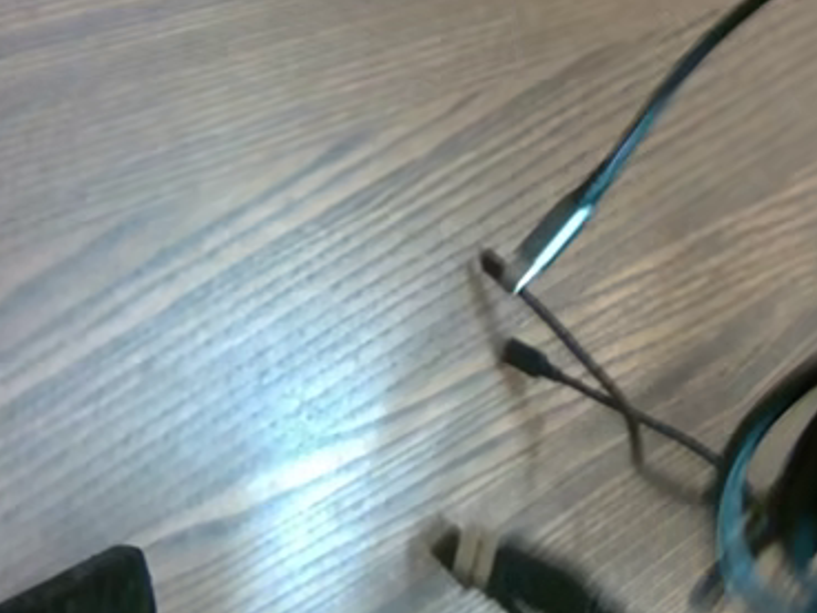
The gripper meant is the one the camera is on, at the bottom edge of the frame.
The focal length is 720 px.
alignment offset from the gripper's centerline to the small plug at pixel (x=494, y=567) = 8 millimetres left, 158 millimetres down
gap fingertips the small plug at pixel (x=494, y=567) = 231 millimetres
